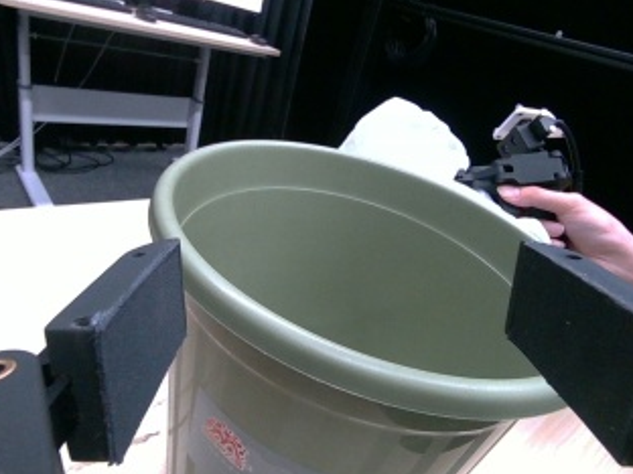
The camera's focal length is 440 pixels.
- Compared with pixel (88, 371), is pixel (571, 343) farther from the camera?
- yes
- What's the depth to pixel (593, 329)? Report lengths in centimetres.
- 7.7cm
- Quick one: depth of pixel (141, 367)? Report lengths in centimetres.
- 7.4cm
